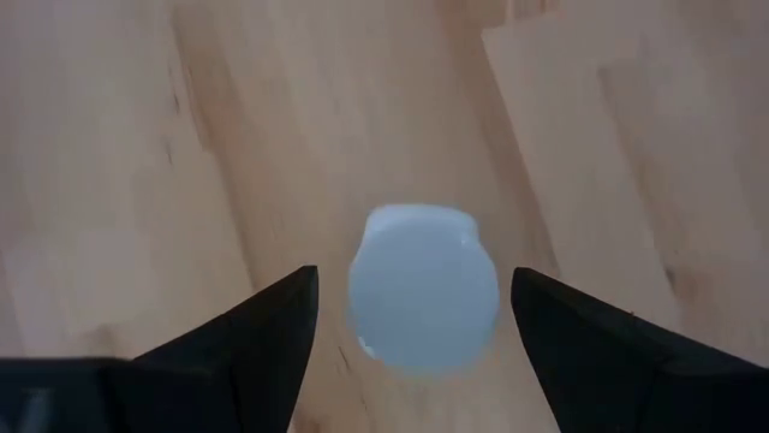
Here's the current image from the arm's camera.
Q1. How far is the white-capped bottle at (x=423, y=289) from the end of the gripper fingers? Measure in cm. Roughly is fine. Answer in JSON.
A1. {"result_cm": 1}

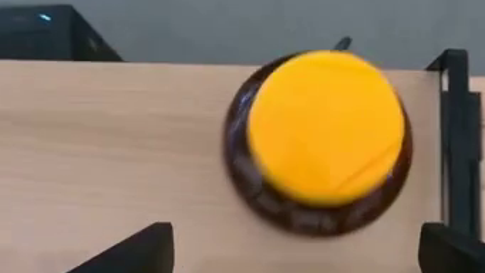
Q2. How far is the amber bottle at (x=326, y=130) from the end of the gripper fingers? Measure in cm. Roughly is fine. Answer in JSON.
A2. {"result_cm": 4}

